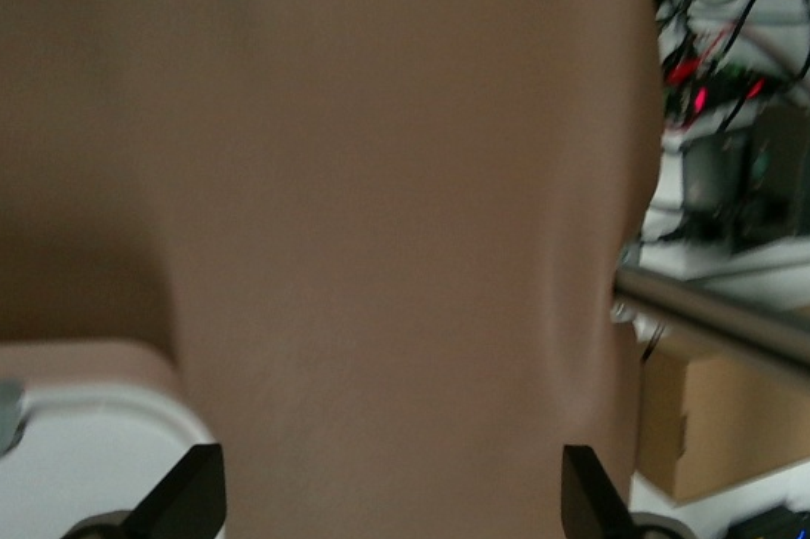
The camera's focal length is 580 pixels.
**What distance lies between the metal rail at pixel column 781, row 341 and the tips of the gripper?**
34.4 centimeters.

